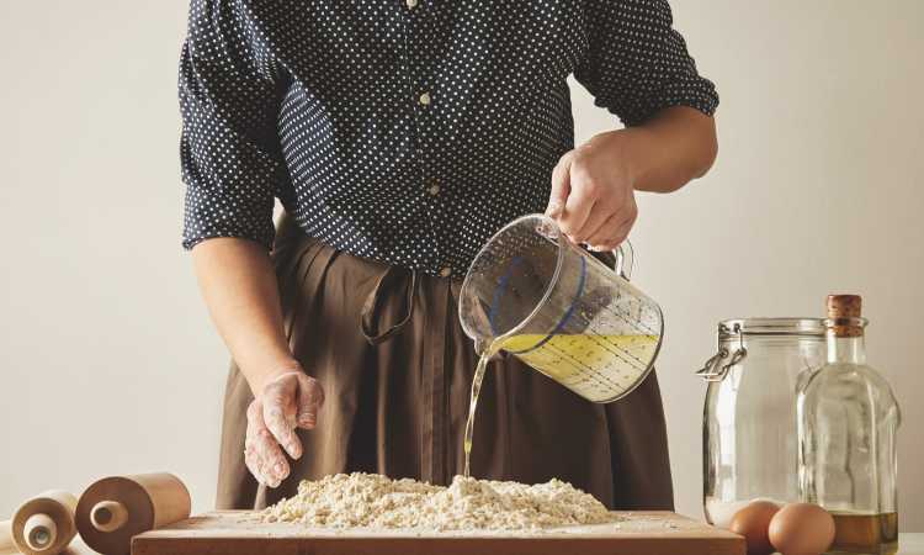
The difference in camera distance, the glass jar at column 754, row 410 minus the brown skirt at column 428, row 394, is -0.2 m.
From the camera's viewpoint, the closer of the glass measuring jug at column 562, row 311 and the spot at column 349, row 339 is the glass measuring jug at column 562, row 311.
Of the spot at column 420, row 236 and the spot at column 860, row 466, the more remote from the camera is the spot at column 420, row 236.
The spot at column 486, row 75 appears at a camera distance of 1.7 m.
